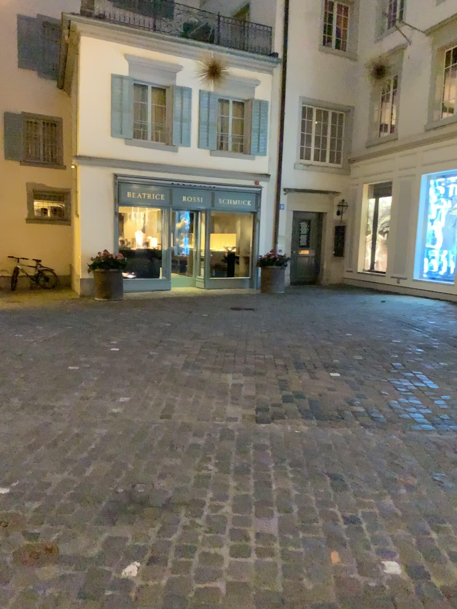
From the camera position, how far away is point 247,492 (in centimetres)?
257

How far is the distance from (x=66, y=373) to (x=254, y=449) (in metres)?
2.32

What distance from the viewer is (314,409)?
3904 mm

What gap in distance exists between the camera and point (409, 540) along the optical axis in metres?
2.18

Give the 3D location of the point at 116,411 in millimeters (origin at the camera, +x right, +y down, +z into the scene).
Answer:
(-825, 846, 3758)

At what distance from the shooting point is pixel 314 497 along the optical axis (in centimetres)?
254

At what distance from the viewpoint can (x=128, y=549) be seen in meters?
2.07

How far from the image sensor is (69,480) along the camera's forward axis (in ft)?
8.70

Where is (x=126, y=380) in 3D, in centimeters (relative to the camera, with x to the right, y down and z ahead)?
(-91, 75, 455)

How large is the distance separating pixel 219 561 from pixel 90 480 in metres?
0.96

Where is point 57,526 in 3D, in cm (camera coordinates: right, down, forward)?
(-75, 100, 222)

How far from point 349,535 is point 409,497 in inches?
20.7

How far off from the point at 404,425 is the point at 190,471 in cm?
166

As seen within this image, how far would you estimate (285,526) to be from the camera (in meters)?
2.26

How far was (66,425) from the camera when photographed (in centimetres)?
344

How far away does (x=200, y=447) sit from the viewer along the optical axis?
314 cm
